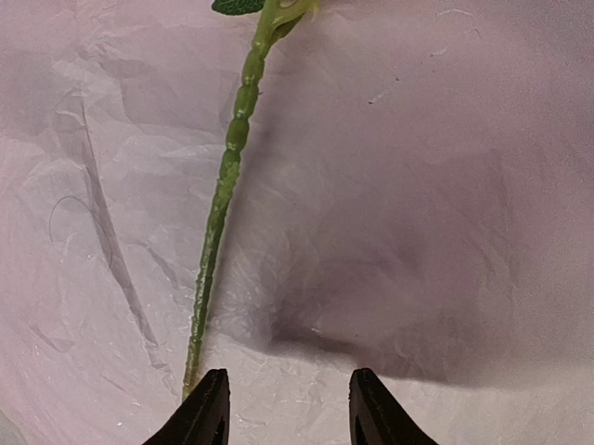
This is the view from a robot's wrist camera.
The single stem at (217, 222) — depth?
0.095 meters.
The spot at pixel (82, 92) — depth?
0.103 meters.
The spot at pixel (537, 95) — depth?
0.073 meters.
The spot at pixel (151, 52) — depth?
0.095 meters.
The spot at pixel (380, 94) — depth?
0.084 meters.
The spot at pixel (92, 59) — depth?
0.100 meters.
